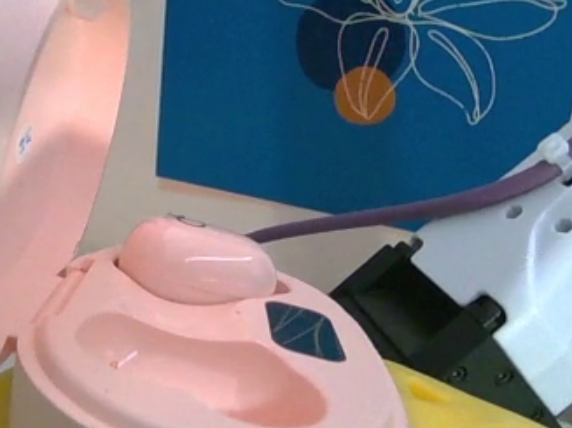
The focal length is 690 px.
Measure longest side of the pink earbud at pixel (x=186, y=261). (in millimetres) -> Roughly 19 millimetres at its longest.
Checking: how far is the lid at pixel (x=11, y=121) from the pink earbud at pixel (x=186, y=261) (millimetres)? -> The distance is about 31 millimetres.
